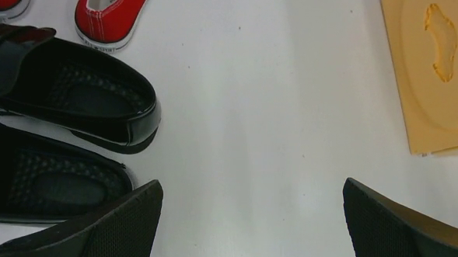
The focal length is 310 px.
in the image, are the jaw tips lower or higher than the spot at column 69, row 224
Higher.
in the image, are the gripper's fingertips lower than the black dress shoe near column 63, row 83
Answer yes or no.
Yes.
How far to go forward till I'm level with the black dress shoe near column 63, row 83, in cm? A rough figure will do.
18cm.
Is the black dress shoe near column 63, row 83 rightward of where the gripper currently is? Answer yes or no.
No.
